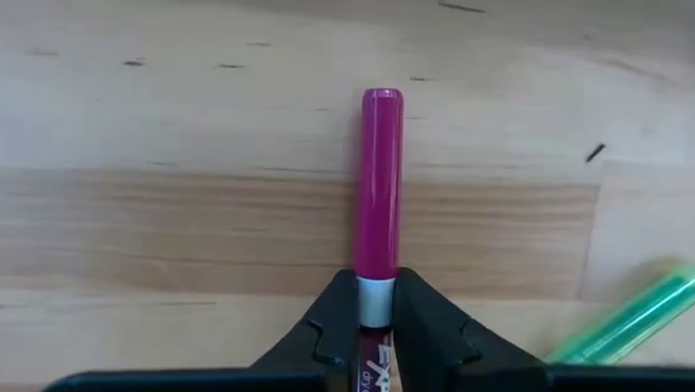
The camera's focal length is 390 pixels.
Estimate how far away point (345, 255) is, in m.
0.099
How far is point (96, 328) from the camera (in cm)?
9.5
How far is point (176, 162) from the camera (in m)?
0.089
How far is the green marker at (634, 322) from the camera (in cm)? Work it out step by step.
Real size ≈ 1.1 cm
Endpoints: (623, 305), (645, 338)
Size in the image = √((645 − 623)² + (338 − 305)²) = 40 px
Depth = focal length × real size ÷ size in the image = 390 × 1.1 ÷ 40 = 10.7 cm
